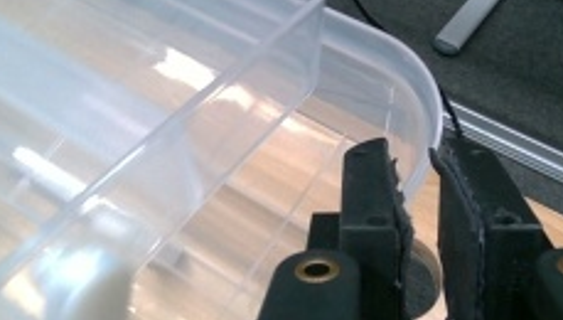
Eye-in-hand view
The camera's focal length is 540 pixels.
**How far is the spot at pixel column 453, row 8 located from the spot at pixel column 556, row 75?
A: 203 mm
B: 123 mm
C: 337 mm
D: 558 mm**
C

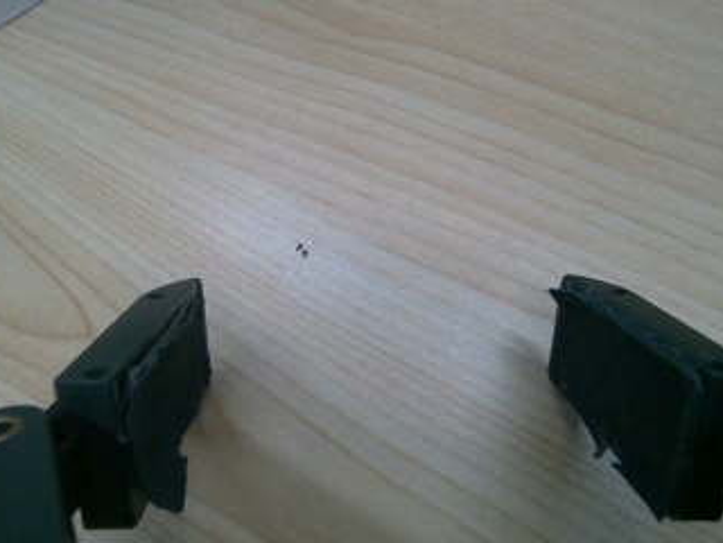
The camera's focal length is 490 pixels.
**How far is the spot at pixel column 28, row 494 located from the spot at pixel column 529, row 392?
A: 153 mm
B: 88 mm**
B

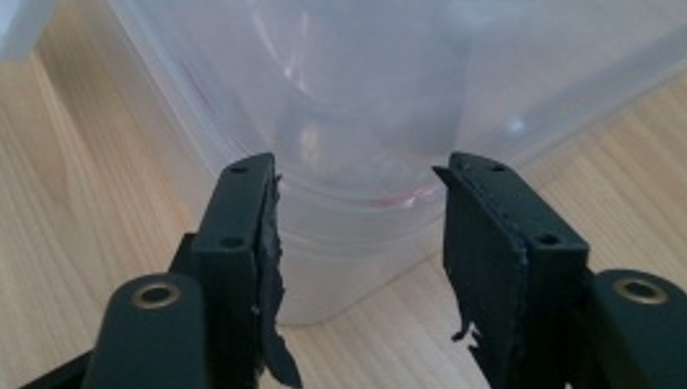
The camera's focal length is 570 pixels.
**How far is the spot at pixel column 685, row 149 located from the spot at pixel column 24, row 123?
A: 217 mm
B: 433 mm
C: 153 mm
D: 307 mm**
D

